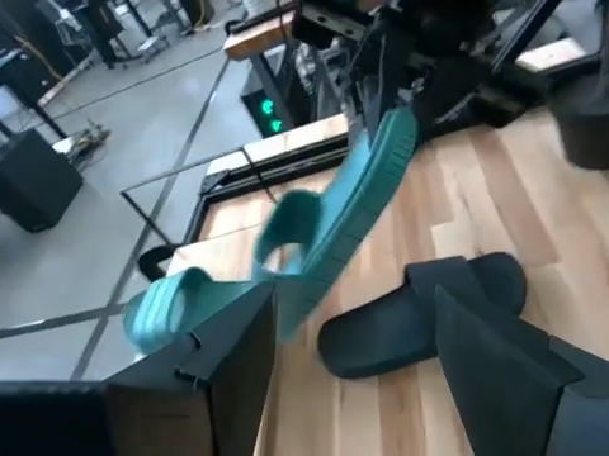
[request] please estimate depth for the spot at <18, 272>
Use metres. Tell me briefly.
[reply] 3.09 m from the camera.
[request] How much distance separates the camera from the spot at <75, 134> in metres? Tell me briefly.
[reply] 4.56 m, roughly.
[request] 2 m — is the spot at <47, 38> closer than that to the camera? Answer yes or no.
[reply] No
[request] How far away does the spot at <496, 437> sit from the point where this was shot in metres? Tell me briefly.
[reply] Close to 0.07 m.
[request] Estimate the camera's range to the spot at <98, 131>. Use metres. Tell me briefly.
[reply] Depth: 4.49 m.
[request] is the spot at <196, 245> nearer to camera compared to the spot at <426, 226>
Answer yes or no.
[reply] No
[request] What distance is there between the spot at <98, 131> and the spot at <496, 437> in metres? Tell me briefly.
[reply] My estimate is 5.06 m.
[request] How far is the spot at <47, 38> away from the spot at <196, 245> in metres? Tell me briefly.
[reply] Looks like 4.97 m.
